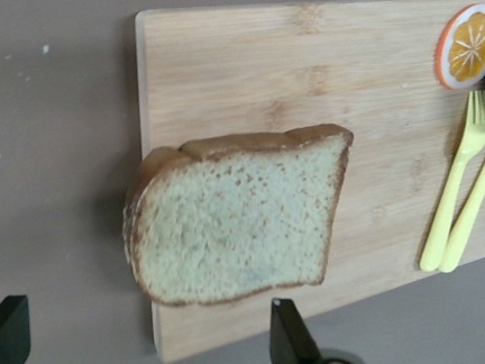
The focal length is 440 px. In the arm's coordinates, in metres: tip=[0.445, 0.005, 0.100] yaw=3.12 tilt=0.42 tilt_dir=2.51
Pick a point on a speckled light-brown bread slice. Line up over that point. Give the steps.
Speckled light-brown bread slice: at (238, 214)
Going straight down, the gripper lands at: (98, 194)
Error right in the picture ≈ 0.076 m
Error up in the picture ≈ -0.013 m
Picture right, in the arm's axes = (cos(yaw), sin(yaw)) = (cos(3.12), sin(3.12)) = (-1.000, 0.022)
Picture up, in the arm's axes = (-sin(yaw), cos(yaw)) = (-0.022, -1.000)
Move = error right × picture right + error up × picture up = 0.076 × (-1.000, 0.022) + (-0.013) × (-0.022, -1.000) = (-0.076, 0.015) m
Goal = tip + move = (0.445, 0.005) + (-0.076, 0.015) = (0.369, 0.020) m
Length of the move = √((-0.076)² + 0.015²) = 0.077 m
Lined up before moving (within 0.02 m)? 0.077 ≥ 0.02, so no
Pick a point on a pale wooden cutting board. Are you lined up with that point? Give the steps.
Pale wooden cutting board: at (292, 106)
Going straight down, the gripper lands at: (98, 194)
Error right in the picture ≈ 0.120 m
Error up in the picture ≈ 0.046 m
Picture right, in the arm's axes = (cos(yaw), sin(yaw)) = (cos(3.12), sin(3.12)) = (-1.000, 0.022)
Picture up, in the arm's axes = (-sin(yaw), cos(yaw)) = (-0.022, -1.000)
Move = error right × picture right + error up × picture up = 0.120 × (-1.000, 0.022) + 0.046 × (-0.022, -1.000) = (-0.121, -0.043) m
Goal = tip + move = (0.445, 0.005) + (-0.121, -0.043) = (0.324, -0.038) m
Length of the move = √((-0.121)² + (-0.043)²) = 0.128 m
Lined up (within 0.02 m)? 0.128 ≥ 0.02, so no
